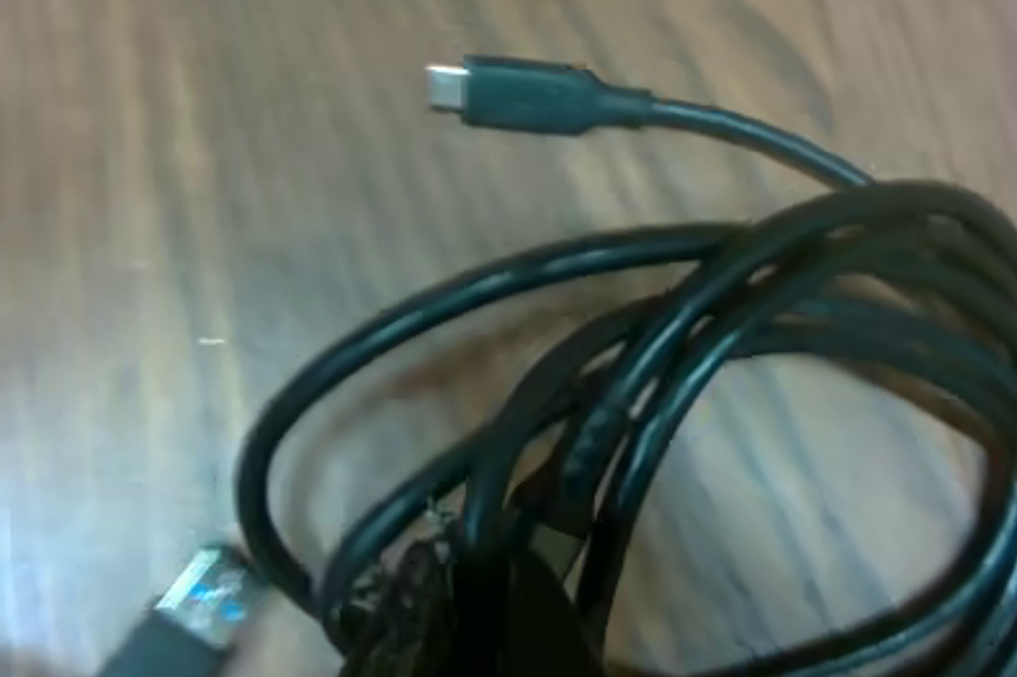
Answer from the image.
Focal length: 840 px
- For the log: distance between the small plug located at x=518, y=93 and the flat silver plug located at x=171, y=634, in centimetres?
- 11 cm
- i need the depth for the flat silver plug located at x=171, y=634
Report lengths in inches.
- 5 in
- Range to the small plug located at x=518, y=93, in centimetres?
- 16 cm
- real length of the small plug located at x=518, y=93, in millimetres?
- 42 mm
